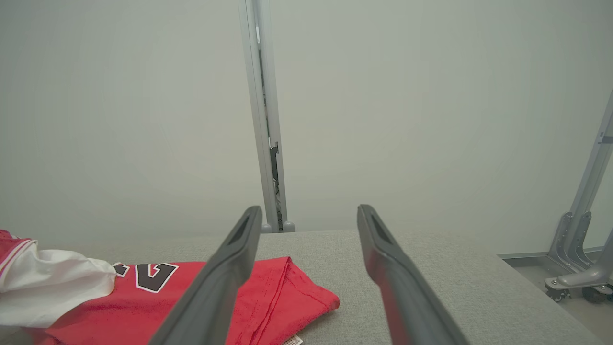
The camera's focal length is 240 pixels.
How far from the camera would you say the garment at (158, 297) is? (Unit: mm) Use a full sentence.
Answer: The depth of the garment at (158, 297) is 271 millimetres.
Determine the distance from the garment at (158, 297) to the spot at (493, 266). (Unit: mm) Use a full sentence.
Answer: The direct distance between the garment at (158, 297) and the spot at (493, 266) works out to 464 millimetres.
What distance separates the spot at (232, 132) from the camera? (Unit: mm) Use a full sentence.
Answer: The camera is separated from the spot at (232, 132) by 668 millimetres.
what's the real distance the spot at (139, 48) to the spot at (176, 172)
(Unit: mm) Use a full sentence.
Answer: The direct distance between the spot at (139, 48) and the spot at (176, 172) works out to 332 millimetres.
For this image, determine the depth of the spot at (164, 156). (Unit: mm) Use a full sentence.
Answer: The distance from the camera to the spot at (164, 156) is 688 millimetres.
